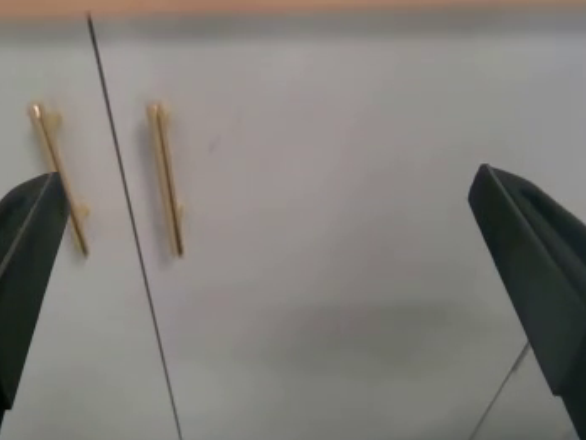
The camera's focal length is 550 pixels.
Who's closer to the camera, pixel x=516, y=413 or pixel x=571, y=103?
Pixel x=571, y=103.
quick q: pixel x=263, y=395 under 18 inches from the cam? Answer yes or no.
No.
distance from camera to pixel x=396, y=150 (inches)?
16.6 inches.
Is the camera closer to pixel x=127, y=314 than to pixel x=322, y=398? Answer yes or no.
Yes.
